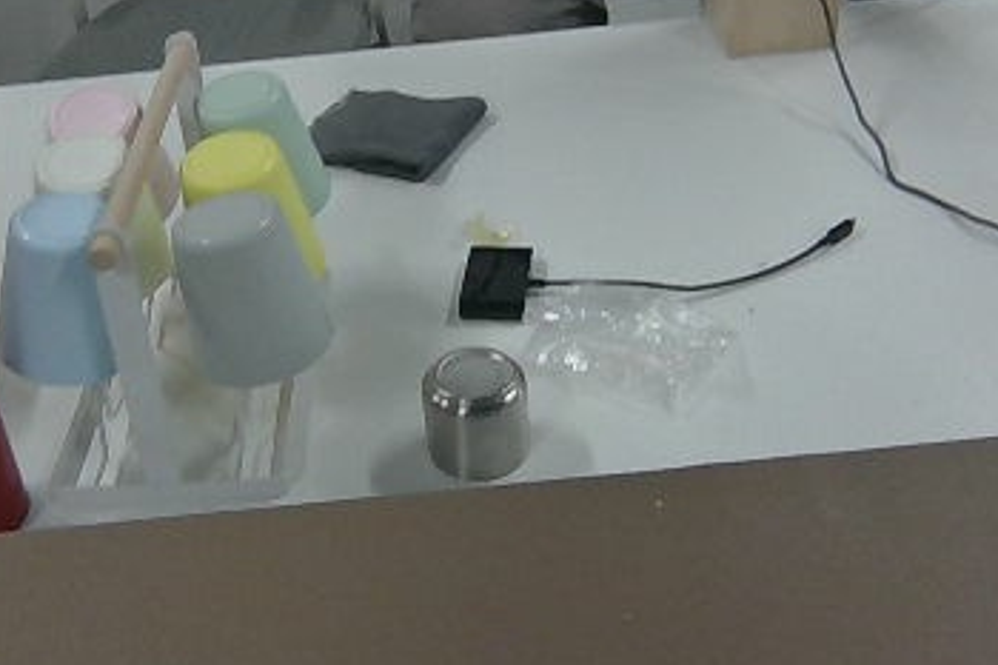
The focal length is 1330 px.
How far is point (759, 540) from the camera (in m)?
0.554
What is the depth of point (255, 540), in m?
0.578
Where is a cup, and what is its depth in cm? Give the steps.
Position in the image: (255, 298)
Opposite edges: (225, 194), (276, 381)
Span in pixels = √((276 − 225)² + (381 − 194)²) = 194 px
Physical span ≈ 9.4 cm
Depth = focal length × physical span / span in pixels = 1330 × 9.4 / 194 = 64.4 cm
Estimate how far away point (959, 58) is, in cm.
103.3
